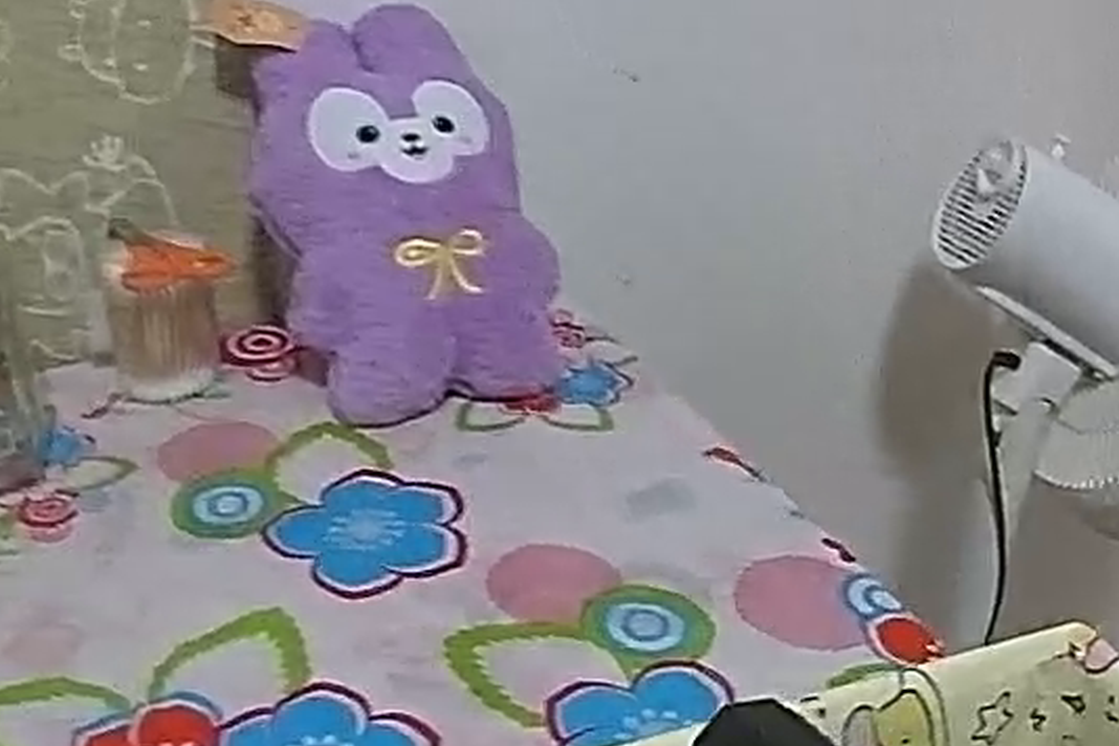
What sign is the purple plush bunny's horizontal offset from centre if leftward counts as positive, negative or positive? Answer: positive
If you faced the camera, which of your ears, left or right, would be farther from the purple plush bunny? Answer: left
